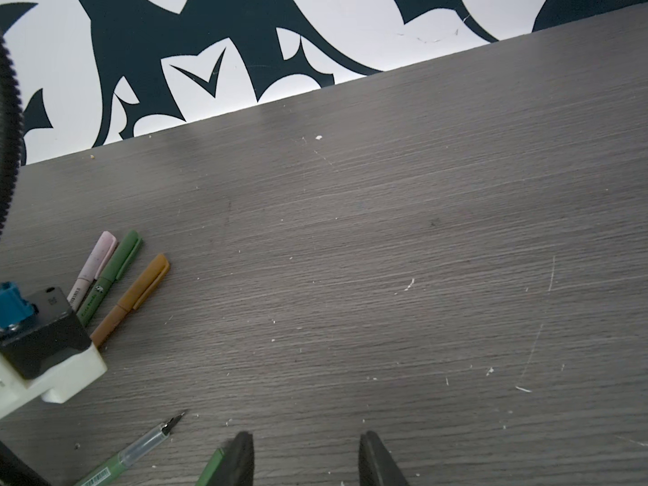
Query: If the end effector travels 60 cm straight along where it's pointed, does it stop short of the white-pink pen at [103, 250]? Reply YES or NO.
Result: NO
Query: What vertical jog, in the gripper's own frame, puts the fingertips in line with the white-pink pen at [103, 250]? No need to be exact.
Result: Move the gripper 4 cm down.
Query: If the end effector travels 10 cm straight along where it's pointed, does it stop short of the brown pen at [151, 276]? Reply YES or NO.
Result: YES
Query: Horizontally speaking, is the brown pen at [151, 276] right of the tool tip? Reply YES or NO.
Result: NO
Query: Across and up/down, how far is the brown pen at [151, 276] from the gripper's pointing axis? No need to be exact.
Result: It's 14 cm to the left and 4 cm down.
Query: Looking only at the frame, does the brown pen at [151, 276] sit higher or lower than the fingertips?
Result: The brown pen at [151, 276] is higher in the frame.
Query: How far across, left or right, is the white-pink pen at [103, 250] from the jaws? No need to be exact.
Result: Just about 21 cm to the left.
